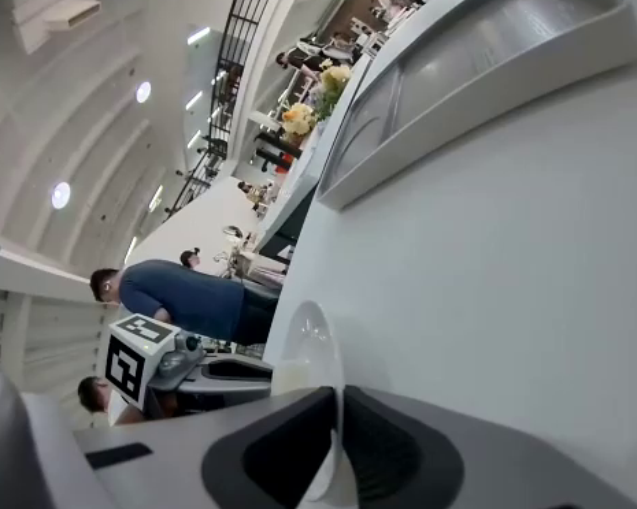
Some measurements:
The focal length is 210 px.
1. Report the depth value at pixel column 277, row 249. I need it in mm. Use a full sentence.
In this image, the depth of pixel column 277, row 249 is roughly 994 millimetres.
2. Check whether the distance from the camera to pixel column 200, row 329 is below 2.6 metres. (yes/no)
Yes.
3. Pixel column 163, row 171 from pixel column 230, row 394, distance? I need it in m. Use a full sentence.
The 3D distance between pixel column 163, row 171 and pixel column 230, row 394 comes to 7.468 metres.
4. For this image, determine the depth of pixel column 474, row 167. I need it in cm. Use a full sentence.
The distance between the lens and pixel column 474, row 167 is 9.5 centimetres.
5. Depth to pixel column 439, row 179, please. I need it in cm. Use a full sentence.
The camera sees pixel column 439, row 179 at a depth of 11.8 centimetres.
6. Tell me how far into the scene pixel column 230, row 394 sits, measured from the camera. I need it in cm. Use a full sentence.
Along the camera's viewing axis, pixel column 230, row 394 is 16.5 centimetres out.
